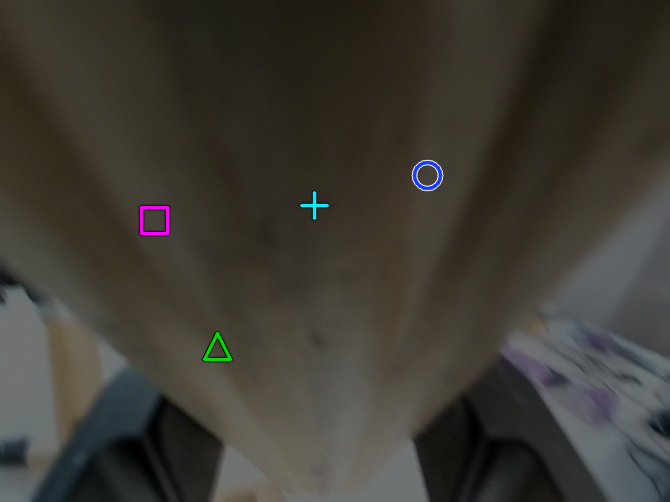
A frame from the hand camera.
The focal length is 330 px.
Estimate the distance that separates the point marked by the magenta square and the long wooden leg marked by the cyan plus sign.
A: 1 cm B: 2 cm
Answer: B
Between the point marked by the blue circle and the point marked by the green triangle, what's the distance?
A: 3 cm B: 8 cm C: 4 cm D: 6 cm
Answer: C
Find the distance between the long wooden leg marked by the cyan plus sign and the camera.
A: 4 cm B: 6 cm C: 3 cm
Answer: A
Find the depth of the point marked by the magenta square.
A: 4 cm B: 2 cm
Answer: A
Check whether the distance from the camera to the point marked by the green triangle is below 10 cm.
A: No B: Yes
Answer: B
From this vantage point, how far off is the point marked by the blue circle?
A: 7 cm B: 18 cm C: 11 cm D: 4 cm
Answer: D
